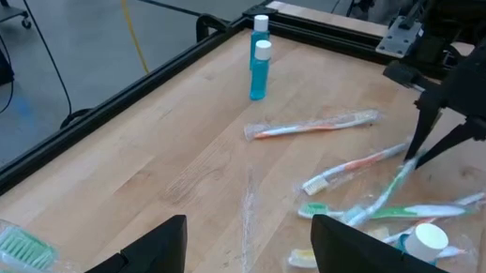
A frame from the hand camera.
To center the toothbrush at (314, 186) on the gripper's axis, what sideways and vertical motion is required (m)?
right 0.106, then down 0.089
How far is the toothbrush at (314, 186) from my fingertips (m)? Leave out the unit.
0.286
